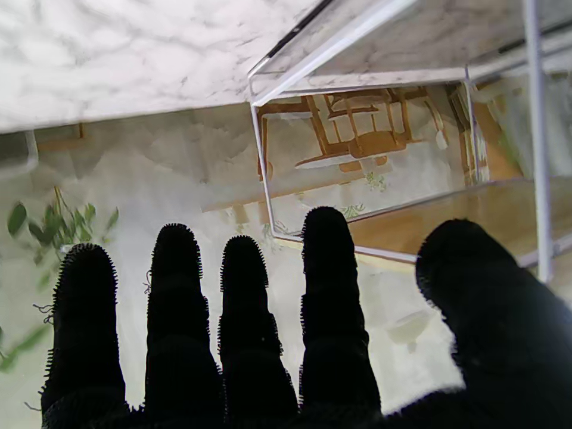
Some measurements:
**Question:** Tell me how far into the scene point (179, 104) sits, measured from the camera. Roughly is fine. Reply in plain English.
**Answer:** From where the picture was taken, point (179, 104) is about 0.40 m away.

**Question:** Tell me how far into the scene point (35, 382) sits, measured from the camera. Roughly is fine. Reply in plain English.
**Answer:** From where the picture was taken, point (35, 382) is about 0.50 m away.

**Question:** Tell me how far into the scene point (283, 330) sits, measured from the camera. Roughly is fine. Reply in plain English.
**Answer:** From where the picture was taken, point (283, 330) is about 0.69 m away.

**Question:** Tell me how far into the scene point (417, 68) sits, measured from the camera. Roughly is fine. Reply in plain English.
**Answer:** From where the picture was taken, point (417, 68) is about 0.47 m away.

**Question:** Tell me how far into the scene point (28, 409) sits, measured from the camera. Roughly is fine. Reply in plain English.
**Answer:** From where the picture was taken, point (28, 409) is about 0.50 m away.

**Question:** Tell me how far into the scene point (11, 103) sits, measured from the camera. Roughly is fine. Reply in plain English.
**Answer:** From where the picture was taken, point (11, 103) is about 0.28 m away.

